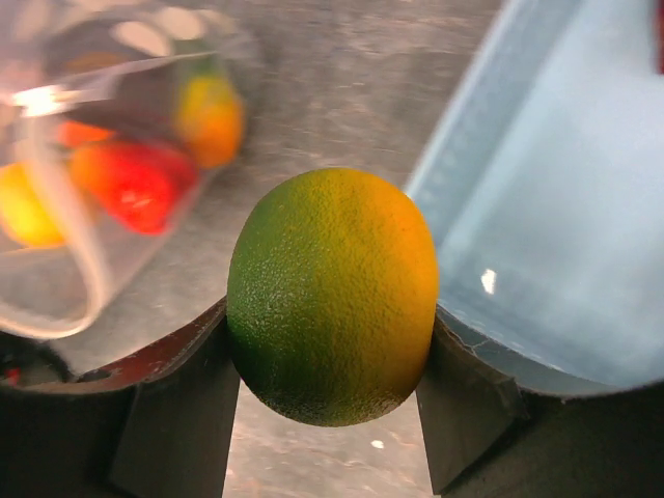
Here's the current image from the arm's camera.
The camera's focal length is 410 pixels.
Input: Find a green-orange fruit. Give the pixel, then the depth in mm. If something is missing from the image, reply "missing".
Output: (332, 280), 96 mm
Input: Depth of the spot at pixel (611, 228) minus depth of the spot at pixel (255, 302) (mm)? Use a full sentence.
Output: The spot at pixel (611, 228) is more remote from the camera than the spot at pixel (255, 302) by 179 mm.
